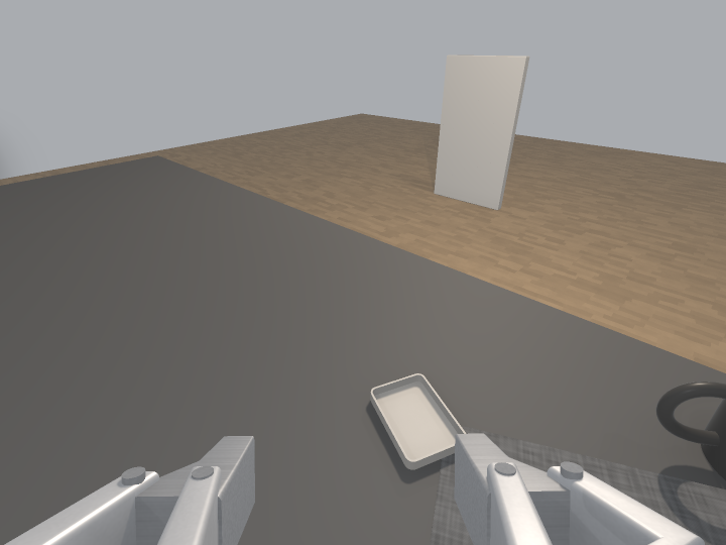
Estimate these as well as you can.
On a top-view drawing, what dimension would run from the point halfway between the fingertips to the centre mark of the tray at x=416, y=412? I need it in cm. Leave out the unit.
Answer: 14
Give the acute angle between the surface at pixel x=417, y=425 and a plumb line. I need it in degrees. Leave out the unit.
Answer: 90
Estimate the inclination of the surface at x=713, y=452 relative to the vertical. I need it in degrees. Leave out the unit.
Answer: 3
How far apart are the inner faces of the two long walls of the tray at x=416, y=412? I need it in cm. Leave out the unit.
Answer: 5
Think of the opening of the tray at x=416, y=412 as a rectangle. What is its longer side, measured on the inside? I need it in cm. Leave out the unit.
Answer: 7
